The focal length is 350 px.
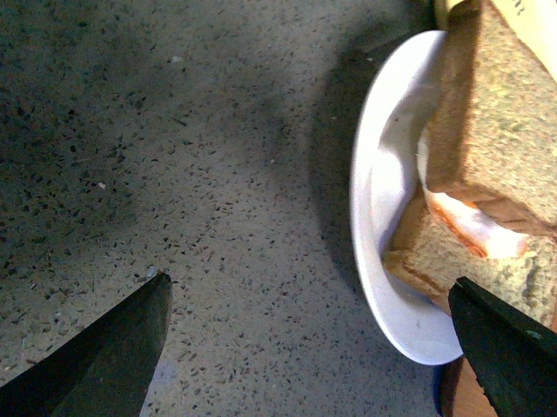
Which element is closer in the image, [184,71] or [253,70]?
[184,71]

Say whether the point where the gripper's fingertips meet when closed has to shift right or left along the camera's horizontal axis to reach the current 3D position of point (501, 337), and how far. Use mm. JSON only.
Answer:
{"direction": "right", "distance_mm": 43}

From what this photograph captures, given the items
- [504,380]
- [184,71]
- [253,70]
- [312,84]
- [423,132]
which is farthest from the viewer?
[423,132]

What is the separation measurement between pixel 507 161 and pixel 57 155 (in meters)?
0.213

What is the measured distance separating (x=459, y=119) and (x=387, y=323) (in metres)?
0.111

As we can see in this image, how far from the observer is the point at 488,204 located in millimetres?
195

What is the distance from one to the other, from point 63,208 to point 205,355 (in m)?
0.082

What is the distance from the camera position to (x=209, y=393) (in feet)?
0.489

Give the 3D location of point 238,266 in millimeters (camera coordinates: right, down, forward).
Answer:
(-18, 24, 156)

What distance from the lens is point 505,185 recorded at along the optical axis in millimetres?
187

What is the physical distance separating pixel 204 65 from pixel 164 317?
10.1 centimetres

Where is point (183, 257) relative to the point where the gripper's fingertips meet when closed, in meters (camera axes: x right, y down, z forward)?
(-0.047, -0.003, 0.039)

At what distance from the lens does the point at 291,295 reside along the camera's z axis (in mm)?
176

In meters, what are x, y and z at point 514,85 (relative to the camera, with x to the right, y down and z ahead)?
(0.139, -0.075, 0.202)

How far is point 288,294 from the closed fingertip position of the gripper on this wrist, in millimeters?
76

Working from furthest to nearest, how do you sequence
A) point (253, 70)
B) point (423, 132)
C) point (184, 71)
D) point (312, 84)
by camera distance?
point (423, 132)
point (312, 84)
point (253, 70)
point (184, 71)

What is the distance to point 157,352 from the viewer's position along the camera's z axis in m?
0.093

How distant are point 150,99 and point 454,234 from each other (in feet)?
0.619

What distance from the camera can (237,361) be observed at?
15.7cm

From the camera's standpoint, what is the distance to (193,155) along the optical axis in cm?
14.1

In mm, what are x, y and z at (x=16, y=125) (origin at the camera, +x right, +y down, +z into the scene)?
(-81, -27, 106)

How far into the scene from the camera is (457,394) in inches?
10.18

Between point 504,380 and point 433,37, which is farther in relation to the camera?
point 433,37

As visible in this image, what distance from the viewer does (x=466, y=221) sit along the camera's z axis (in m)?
0.219

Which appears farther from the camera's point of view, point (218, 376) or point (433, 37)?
point (433, 37)

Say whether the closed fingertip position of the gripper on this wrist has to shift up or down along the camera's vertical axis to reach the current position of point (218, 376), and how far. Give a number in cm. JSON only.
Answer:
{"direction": "down", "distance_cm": 5.0}

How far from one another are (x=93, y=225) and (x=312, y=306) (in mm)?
114
